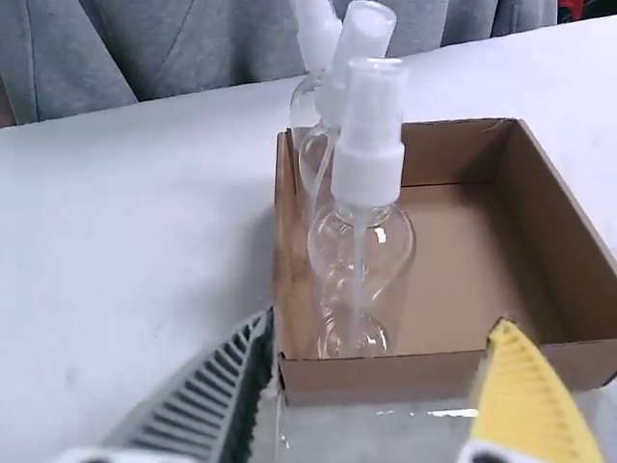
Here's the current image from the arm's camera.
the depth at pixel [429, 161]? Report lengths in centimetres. 30.8 centimetres.
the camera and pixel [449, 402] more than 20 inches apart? No.
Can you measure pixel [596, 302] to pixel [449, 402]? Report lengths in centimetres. 8.6 centimetres.
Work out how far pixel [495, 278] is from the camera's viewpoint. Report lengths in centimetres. 26.3 centimetres.
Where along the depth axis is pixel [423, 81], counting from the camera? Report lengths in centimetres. 43.2 centimetres.
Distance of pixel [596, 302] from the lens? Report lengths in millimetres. 212 millimetres.
